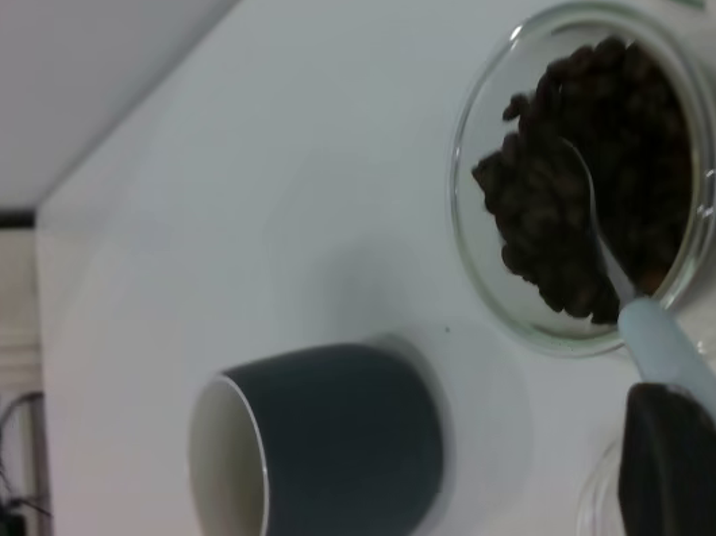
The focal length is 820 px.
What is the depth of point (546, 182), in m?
0.22
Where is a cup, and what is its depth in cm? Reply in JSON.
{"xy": [316, 440], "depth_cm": 31.7}
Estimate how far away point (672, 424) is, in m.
0.11
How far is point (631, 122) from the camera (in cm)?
20.7
